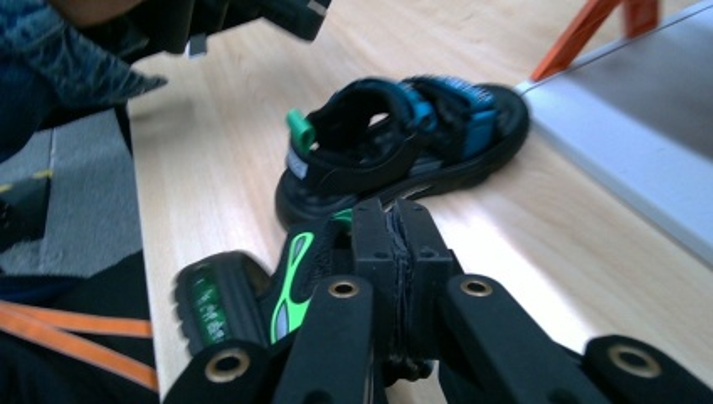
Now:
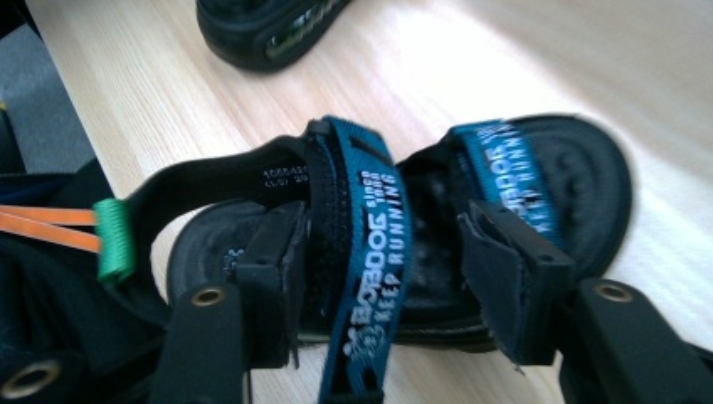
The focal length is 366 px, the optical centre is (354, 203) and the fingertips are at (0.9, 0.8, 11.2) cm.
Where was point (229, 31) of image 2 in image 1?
[300, 217]
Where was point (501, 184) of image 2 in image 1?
out of view
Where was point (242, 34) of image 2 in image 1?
[308, 222]
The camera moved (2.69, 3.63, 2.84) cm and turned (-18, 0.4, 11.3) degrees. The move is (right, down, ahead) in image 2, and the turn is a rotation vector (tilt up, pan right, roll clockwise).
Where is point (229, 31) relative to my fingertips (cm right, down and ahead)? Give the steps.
Match in image 1: (300, 217)
Lens distortion: small
Without the rotation = (300, 217) rotated by (18, -0.4, -11.3) degrees = (288, 111)
Disparity in y = 111 - 31 = 80 px
Pixels from centre = 111 - 203 = -92 px
Depth = (focal length · move down - pixels from centre · move ahead) / disparity = (366 · 3.63 - (-92) · 2.84) / 80 = (1328.58 - (-261.28)) / 80 = 1589.86 / 80 = 19.9 cm
Right of the camera = (x - centre x) · depth / focal length = (229 - 354) · 19.9 / 366 = -6.8 cm
Down from the camera = (y - centre y) · depth / focal length = (31 - 203) · 19.9 / 366 = -9.4 cm
From the fingertips = (right, down, depth) - fingertips = (-6.8, -9.4, 19.9) - (0.9, 0.8, 11.2) = (-7.7, -10.2, 8.7) cm
If I closed now, would that point be between the fingertips? no
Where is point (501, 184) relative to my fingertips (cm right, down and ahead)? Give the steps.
Match in image 1: out of view, so can't triangulate
Estimated depth ≈ 10.2 cm
Right of the camera = (x - centre x) · depth / focal length = (501 - 354) · 10.2 / 366 = 4.1 cm
Down from the camera = (y - centre y) · depth / focal length = (184 - 203) · 10.2 / 366 = -0.5 cm
From the fingertips = (right, down, depth) - fingertips = (4.1, -0.5, 10.2) - (0.9, 0.8, 11.2) = (3.2, -1.3, -1.0) cm
If I closed now, would that point be between the fingertips? maybe
